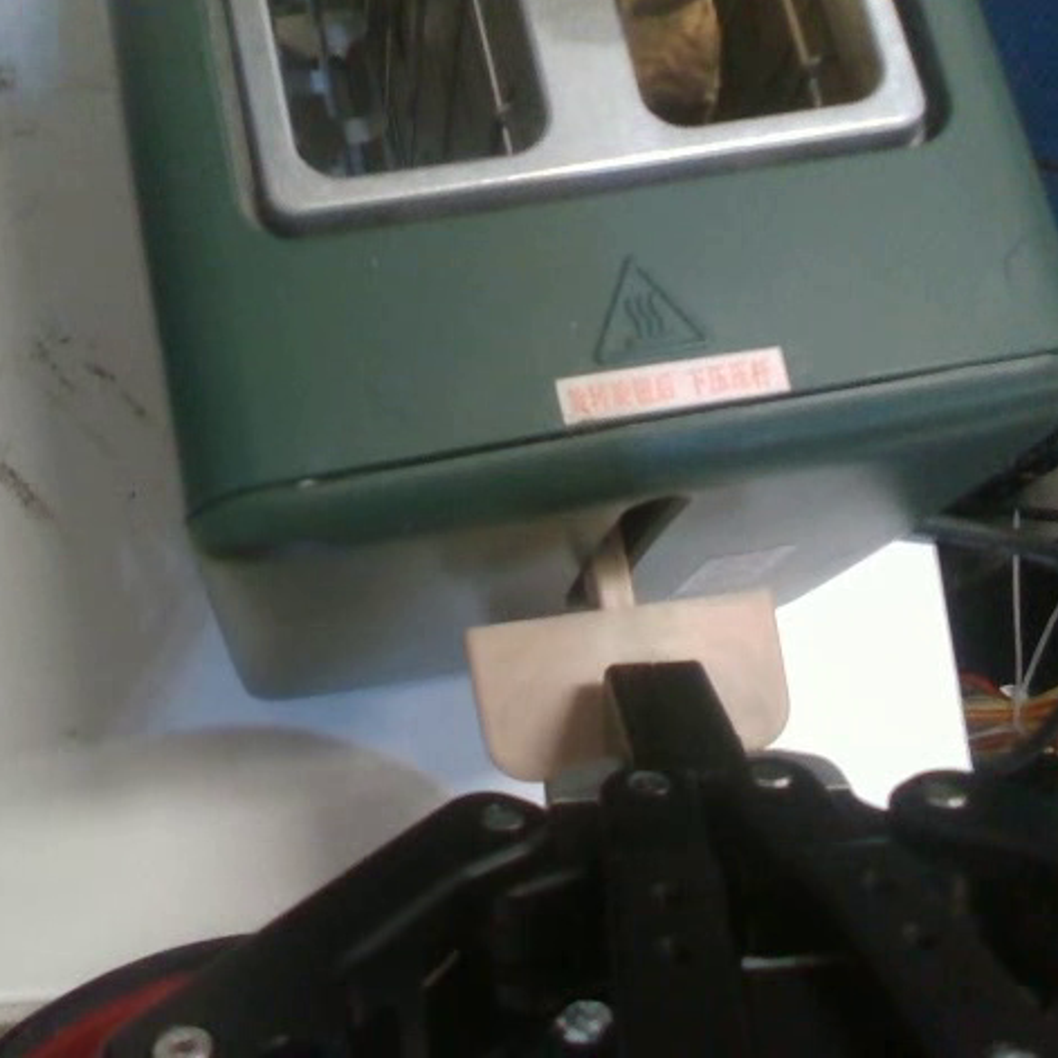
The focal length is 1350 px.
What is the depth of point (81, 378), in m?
0.34
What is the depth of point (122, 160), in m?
0.36
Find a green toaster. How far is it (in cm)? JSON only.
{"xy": [499, 311], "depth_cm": 17.6}
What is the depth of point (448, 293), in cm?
17.7
